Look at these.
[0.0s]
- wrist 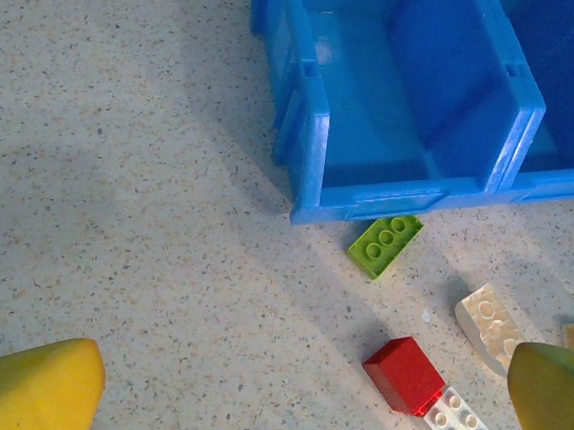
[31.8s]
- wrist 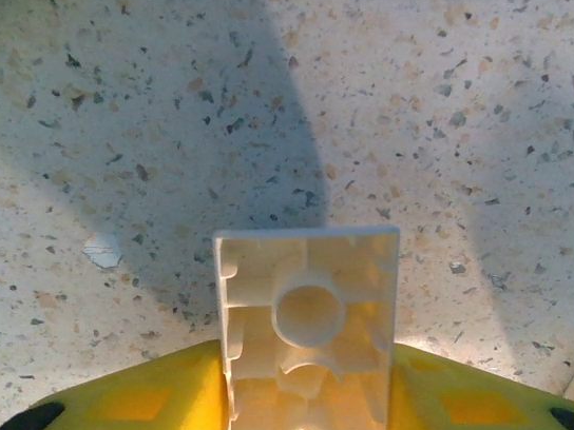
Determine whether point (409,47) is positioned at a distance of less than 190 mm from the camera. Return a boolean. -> true
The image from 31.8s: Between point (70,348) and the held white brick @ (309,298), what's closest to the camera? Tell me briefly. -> Pretty sure it's the held white brick @ (309,298).
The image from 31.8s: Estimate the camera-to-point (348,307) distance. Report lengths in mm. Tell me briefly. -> About 75 mm.
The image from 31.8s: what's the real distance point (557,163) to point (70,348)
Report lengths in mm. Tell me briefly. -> Approximately 122 mm.
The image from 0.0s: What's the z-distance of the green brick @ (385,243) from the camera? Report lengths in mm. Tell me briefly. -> Looks like 318 mm.
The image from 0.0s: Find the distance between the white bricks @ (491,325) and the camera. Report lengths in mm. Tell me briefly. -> Roughly 301 mm.
